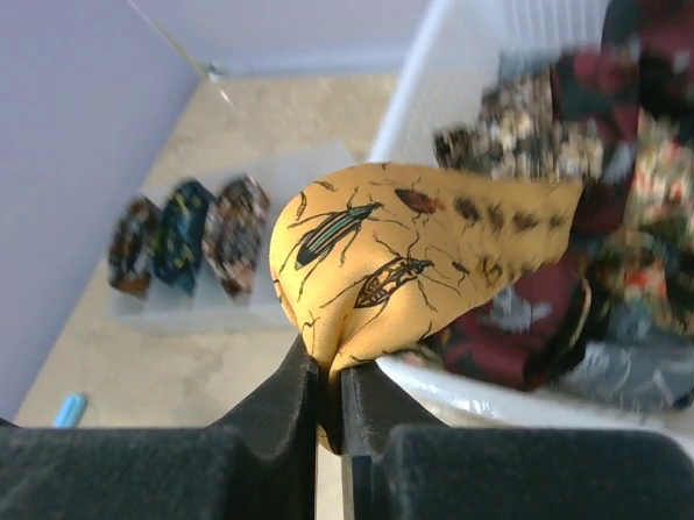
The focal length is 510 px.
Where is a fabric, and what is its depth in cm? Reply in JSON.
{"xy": [238, 209], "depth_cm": 51.1}
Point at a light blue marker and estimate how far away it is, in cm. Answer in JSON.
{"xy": [73, 406], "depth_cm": 59.5}
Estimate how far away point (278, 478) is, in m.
0.047
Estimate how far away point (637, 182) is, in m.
0.336
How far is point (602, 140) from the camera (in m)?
0.337
